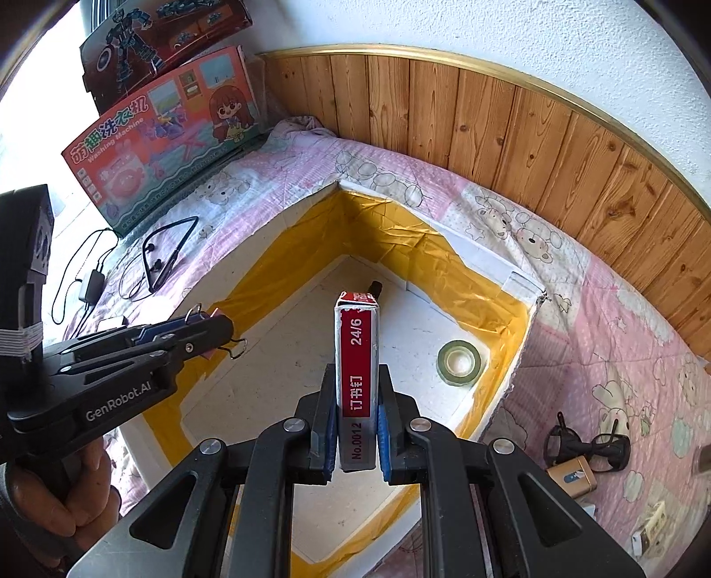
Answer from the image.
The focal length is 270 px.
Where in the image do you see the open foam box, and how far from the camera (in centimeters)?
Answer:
column 249, row 258, 23.7 centimetres
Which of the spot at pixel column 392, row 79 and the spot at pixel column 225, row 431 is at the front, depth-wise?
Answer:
The spot at pixel column 225, row 431
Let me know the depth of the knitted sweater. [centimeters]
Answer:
No knitted sweater visible
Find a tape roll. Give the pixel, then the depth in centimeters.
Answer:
column 459, row 361, 26.8 centimetres
